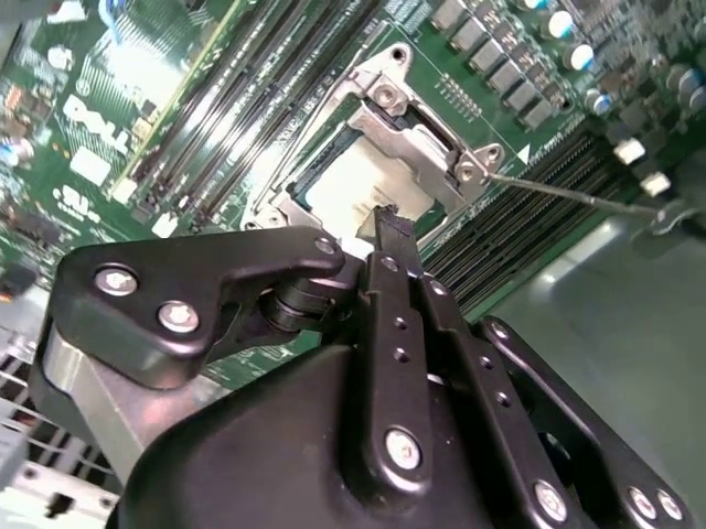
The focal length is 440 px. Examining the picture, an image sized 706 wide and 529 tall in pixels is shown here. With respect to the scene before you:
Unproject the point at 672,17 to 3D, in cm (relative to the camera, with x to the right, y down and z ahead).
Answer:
(11.6, -8.8, 15.6)

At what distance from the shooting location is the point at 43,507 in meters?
0.168

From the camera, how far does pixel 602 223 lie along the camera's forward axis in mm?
201

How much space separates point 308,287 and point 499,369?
49 mm

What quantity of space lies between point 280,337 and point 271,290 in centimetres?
1.2

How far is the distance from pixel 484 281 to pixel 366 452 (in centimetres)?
16.4

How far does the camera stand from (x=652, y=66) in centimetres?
16.5

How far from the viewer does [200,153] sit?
17.5 cm

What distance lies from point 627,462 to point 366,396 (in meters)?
0.062

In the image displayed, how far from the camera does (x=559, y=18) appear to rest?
0.149m

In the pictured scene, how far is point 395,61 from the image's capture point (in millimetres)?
162

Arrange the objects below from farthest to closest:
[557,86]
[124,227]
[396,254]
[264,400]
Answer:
[124,227]
[557,86]
[396,254]
[264,400]

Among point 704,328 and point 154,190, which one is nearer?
point 704,328

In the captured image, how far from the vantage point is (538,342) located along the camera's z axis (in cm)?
19.3

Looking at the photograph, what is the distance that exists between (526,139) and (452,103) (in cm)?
3.5

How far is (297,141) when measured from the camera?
0.574 ft

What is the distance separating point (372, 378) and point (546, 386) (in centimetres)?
5.5

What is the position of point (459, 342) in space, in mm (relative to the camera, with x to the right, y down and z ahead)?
(25, 19, 101)

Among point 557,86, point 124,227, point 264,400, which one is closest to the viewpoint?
point 264,400

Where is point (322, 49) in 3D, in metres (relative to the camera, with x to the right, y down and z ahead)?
(-0.010, -0.077, 0.158)

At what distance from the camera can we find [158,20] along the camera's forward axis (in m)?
0.154

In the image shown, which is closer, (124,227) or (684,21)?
(684,21)

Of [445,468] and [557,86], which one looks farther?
[557,86]
